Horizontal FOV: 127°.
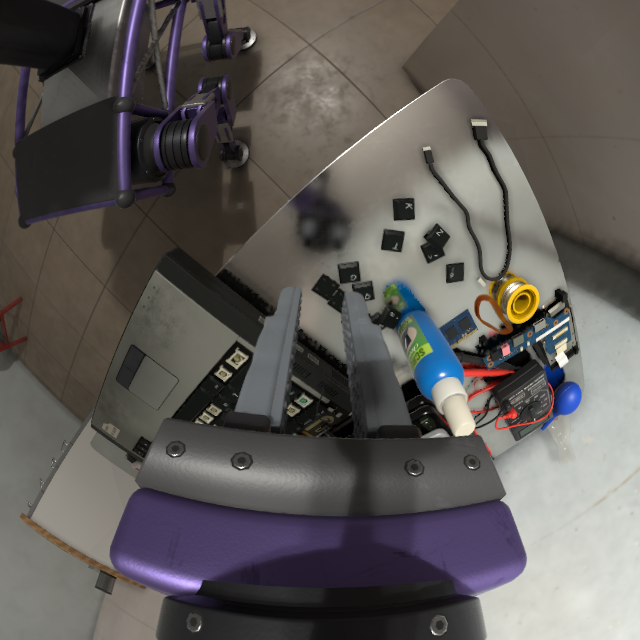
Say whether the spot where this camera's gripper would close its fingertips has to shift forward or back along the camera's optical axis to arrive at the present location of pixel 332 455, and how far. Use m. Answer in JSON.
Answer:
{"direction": "back", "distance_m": 0.111}

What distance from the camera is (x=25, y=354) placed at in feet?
3.96

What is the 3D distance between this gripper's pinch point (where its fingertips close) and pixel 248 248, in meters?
0.10

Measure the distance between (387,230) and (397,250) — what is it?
0.02 meters

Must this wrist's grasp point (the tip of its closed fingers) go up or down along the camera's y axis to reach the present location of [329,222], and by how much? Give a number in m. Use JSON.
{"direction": "up", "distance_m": 0.066}

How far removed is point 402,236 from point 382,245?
0.02 metres

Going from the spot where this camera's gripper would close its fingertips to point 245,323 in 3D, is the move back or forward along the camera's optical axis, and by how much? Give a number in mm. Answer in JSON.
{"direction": "forward", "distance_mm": 62}

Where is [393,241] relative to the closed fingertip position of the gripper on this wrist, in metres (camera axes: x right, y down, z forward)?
(0.058, -0.053, 0.052)

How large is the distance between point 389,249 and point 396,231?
0.02 m

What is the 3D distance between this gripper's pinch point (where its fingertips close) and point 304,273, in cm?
7.7

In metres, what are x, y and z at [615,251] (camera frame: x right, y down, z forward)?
(0.642, -0.149, 0.375)

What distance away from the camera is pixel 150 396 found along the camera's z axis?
0.28m

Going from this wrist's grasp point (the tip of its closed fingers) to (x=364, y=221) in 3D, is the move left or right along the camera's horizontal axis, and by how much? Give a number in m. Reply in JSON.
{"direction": "right", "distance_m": 0.034}

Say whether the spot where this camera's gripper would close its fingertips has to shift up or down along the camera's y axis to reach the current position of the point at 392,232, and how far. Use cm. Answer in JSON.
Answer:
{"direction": "up", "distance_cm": 6.0}

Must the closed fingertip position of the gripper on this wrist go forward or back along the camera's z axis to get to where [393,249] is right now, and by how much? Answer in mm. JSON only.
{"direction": "forward", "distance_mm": 55}

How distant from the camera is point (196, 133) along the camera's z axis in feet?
1.14

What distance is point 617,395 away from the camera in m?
0.27

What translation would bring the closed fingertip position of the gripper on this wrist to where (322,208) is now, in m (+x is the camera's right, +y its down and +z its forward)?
(0.001, -0.076, 0.044)

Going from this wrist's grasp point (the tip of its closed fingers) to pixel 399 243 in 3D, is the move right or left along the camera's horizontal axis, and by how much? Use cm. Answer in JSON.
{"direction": "right", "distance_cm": 6.3}

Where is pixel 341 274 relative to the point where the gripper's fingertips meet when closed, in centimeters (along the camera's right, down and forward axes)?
(1.7, -2.7, 6.7)
